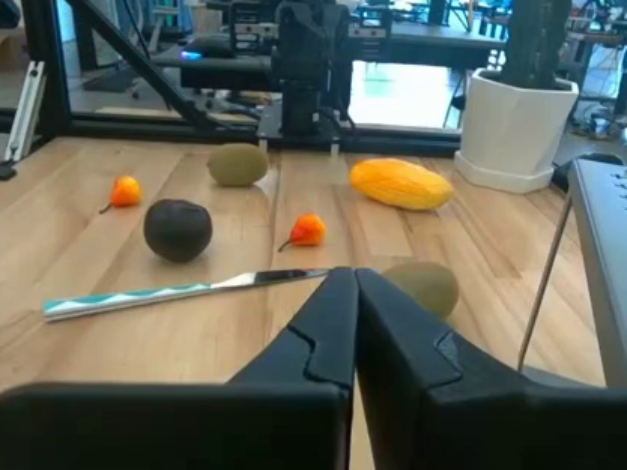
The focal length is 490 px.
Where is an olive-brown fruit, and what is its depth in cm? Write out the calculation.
Pixel: (236, 161)
Edge pixels: (208, 165), (266, 165)
Size in pixels = 266 - 208 = 58 px
True size ≈ 7.0 cm
Depth = focal length × true size / size in pixels = 490 × 7.0 / 58 = 59.1 cm
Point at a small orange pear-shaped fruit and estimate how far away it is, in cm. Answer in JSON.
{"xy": [127, 189], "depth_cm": 51.7}
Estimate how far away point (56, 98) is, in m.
0.702
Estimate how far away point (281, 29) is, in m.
0.611
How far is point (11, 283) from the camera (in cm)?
38.7
